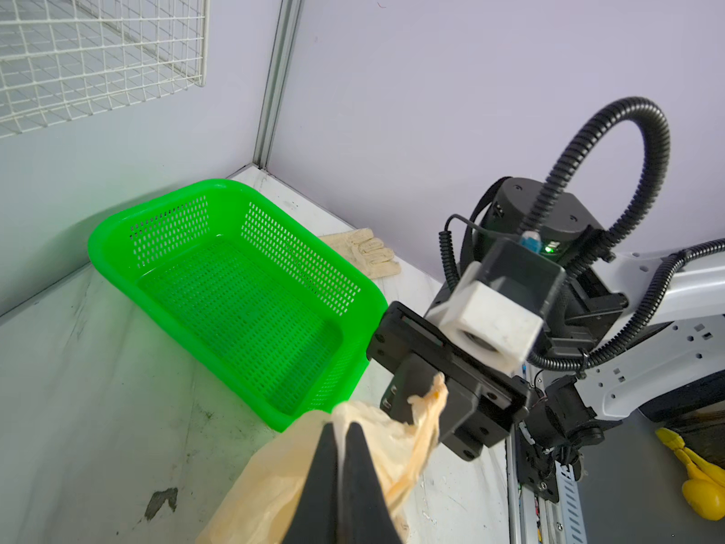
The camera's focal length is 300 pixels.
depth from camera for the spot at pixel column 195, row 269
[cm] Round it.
49 cm.
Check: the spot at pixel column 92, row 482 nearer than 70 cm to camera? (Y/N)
Y.
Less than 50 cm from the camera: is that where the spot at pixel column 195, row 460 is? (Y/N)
Y.
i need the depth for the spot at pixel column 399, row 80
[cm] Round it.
61 cm.
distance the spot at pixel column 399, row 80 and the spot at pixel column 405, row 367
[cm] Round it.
59 cm.
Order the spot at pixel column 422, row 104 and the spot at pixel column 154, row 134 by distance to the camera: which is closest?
The spot at pixel column 154, row 134.
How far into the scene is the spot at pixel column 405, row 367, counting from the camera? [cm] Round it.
19 cm.
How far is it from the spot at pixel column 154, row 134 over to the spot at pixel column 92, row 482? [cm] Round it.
43 cm.
